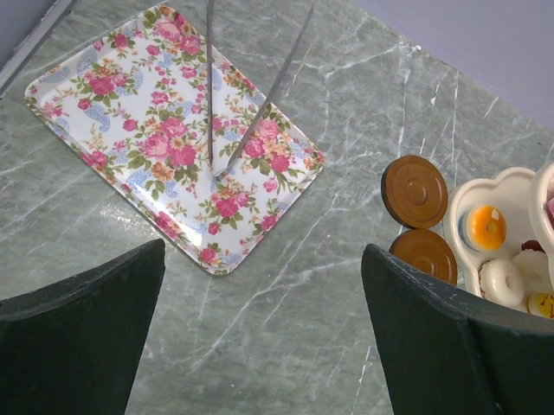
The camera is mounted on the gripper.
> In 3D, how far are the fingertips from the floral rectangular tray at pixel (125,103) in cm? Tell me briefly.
Distance is 33.1 cm.
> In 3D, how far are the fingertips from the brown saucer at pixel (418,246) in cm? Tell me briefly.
Distance is 38.2 cm.
